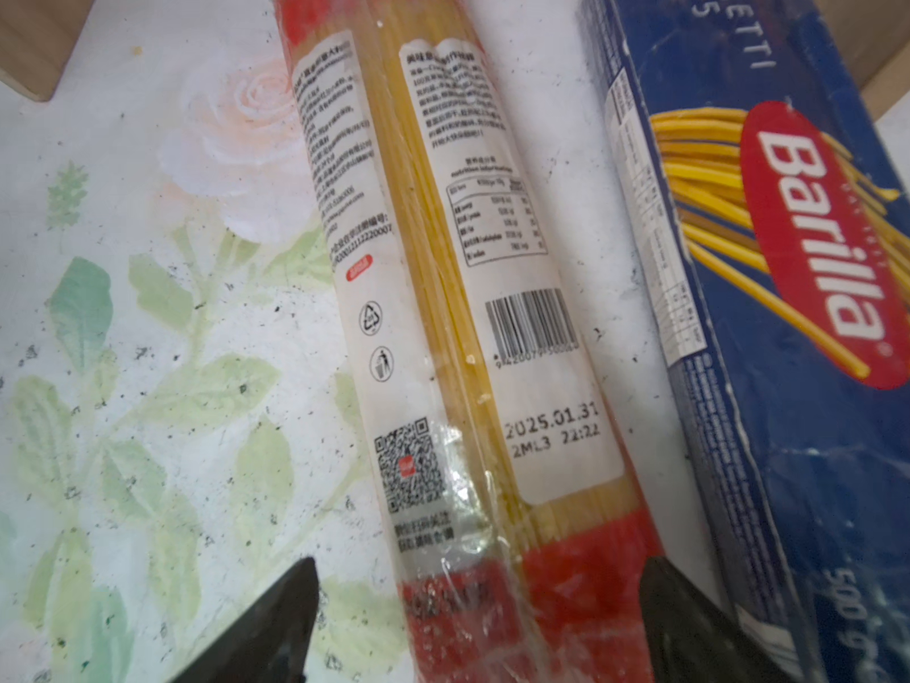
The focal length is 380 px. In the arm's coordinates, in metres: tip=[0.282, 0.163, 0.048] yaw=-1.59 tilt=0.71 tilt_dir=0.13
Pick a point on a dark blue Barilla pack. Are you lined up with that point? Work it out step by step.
Dark blue Barilla pack: pixel (868, 485)
Spot straight below the gripper: (481, 568)
Error right in the image ≈ 0.092 m
Error up in the image ≈ 0.021 m
Image right, in the arm's axes = (cos(yaw), sin(yaw)) = (cos(-1.59), sin(-1.59)) = (-0.019, -1.000)
Image up, in the arm's axes = (-sin(yaw), cos(yaw)) = (1.000, -0.019)
Move = error right × image right + error up × image up = 0.092 × (-0.019, -1.000) + 0.021 × (1.000, -0.019) = (0.019, -0.092) m
Target = tip + move = (0.282, 0.163) + (0.019, -0.092) = (0.301, 0.071) m
Distance to move = √(0.019² + (-0.092)²) = 0.094 m
Lined up (within 0.02 m)? 0.094 ≥ 0.02, so no
